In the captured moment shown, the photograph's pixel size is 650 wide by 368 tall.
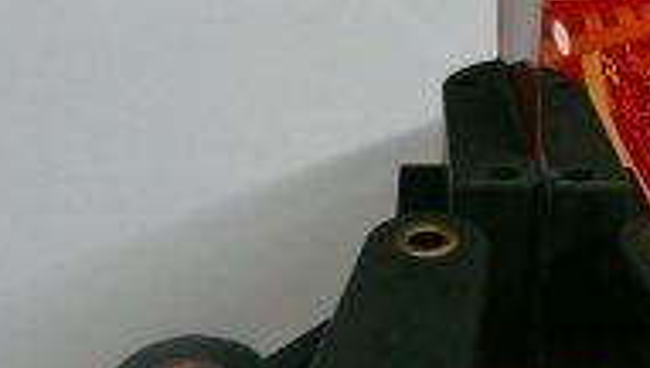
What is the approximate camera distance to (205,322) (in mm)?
206

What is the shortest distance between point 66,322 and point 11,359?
0.014 m

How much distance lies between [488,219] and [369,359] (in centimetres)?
2.9

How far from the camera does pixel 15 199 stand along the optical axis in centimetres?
22.2

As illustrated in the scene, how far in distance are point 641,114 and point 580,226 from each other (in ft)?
0.316

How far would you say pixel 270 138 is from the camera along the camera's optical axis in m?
0.252

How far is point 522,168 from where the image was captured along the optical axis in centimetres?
8.7

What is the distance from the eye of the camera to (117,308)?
20.5 centimetres

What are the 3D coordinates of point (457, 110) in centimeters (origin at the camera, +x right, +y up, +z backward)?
(1.9, 1.0, -10.4)

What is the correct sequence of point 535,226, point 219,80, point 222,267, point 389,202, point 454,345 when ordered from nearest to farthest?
point 454,345 < point 535,226 < point 222,267 < point 389,202 < point 219,80

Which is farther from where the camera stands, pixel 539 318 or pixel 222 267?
pixel 222 267

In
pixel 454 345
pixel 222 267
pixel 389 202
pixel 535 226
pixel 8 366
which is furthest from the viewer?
pixel 389 202

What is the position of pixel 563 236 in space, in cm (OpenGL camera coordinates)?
(2.8, -0.6, -8.2)

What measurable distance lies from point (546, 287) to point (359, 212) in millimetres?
154

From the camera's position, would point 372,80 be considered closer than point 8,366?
No

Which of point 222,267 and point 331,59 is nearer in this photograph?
point 222,267

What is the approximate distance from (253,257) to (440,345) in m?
0.162

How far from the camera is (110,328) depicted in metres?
0.201

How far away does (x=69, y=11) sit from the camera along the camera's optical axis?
0.275 meters

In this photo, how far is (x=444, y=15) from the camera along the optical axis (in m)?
0.313

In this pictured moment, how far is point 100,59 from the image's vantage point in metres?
0.263

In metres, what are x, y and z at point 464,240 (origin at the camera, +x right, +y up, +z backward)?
(0.015, -0.006, -0.077)
